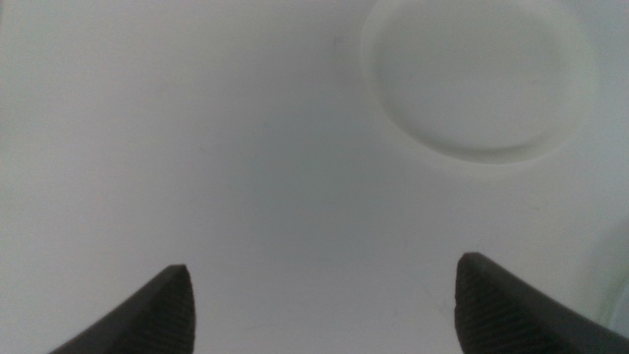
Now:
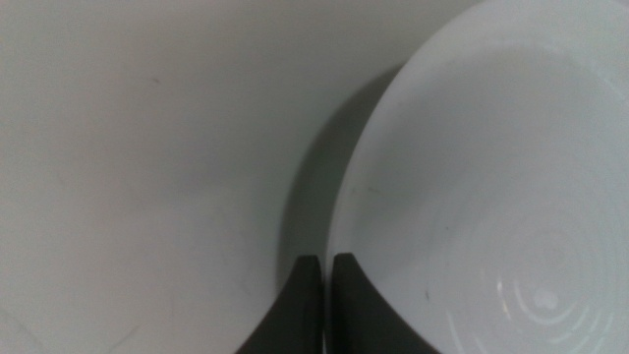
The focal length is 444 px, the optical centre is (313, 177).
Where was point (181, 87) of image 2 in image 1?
[539, 220]
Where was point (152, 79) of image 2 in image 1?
[524, 213]
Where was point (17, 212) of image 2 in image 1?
[453, 266]
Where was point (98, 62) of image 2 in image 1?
[498, 199]
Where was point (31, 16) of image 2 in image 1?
[468, 169]
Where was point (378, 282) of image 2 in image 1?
on the gripper
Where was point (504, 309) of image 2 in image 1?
out of view
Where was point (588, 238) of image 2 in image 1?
out of view
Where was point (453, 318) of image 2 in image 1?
out of view
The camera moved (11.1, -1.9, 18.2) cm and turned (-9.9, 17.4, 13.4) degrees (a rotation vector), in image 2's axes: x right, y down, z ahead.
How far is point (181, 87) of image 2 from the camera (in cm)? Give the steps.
In image 1: (539, 220)
Lens distortion: small
With the camera's turn undone = (539, 220) rotated by (9.9, -17.4, -13.4) degrees = (384, 109)
Disparity in x = 384 - 181 = 203 px
Pixels from centre = 384 - 313 = 71 px
Depth = (focal length * move right - pixels from centre * move ahead) / disparity = (444 * 11.1 - 71 * 18.2) / 203 = (4928.4 - 1292.2) / 203 = 3636.2 / 203 = 17.9 cm
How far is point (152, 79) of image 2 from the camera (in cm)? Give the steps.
In image 1: (524, 213)
Lens distortion: small
With the camera's turn undone = (524, 213) rotated by (9.9, -17.4, -13.4) degrees = (371, 105)
Disparity in x = 371 - 152 = 219 px
Pixels from centre = 371 - 313 = 58 px
Depth = (focal length * move right - pixels from centre * move ahead) / disparity = (444 * 11.1 - 58 * 18.2) / 219 = (4928.4 - 1055.6) / 219 = 3872.8 / 219 = 17.7 cm
